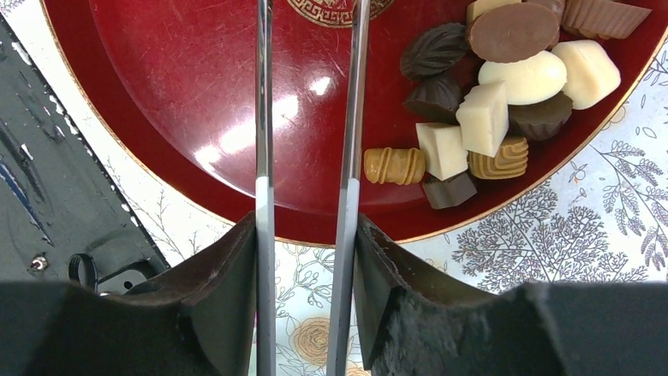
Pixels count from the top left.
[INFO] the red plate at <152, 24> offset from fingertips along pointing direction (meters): 0.11
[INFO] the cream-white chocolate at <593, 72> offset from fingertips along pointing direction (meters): 0.06
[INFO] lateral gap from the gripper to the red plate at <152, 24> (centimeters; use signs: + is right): -9
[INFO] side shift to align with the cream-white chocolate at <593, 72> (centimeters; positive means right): +13
